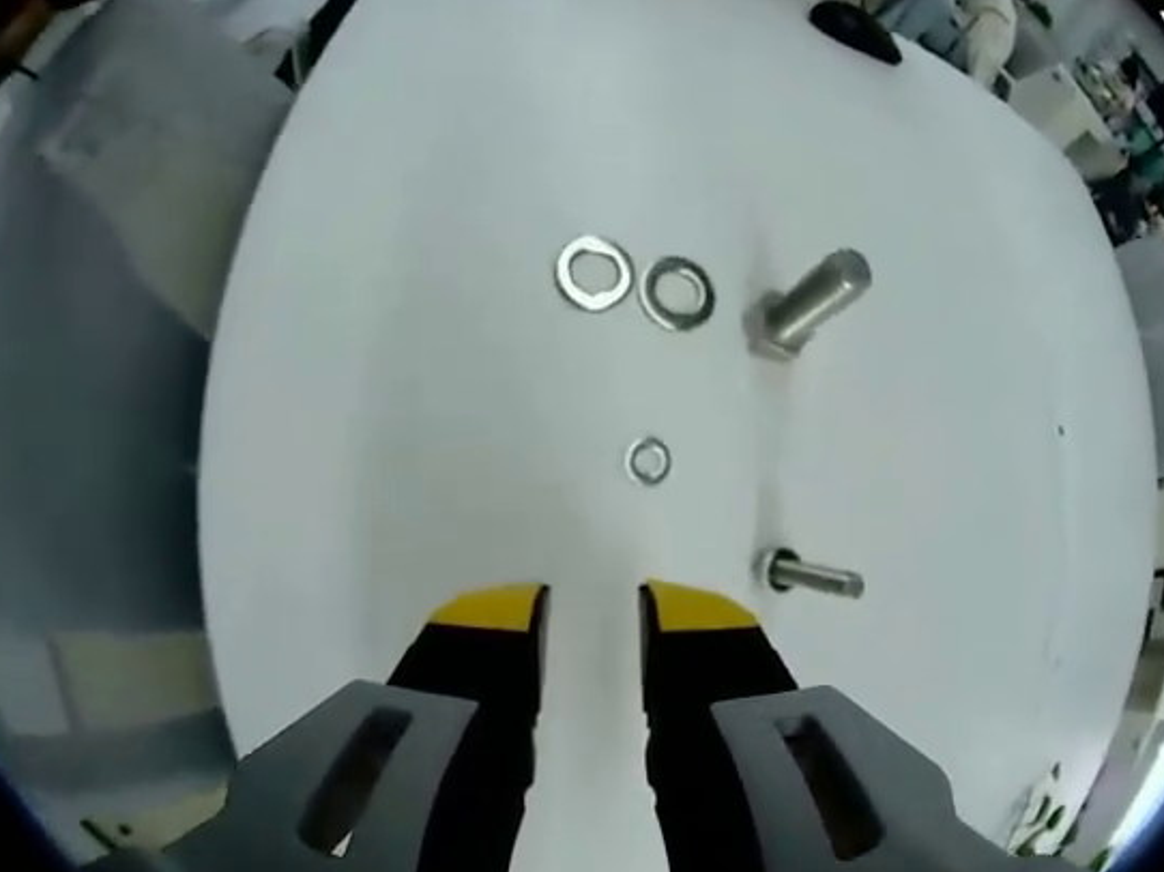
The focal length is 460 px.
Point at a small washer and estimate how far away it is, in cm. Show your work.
Location: (587, 245)
Edge pixels: (566, 246), (620, 300)
Size in the image = √((620 − 566)² + (300 − 246)²) = 76 px
Physical size ≈ 3.4 cm
Depth = focal length × physical size / size in the image = 460 × 3.4 / 76 = 20.6 cm
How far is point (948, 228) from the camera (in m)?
0.239
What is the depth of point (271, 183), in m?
0.199
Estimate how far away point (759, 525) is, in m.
0.178
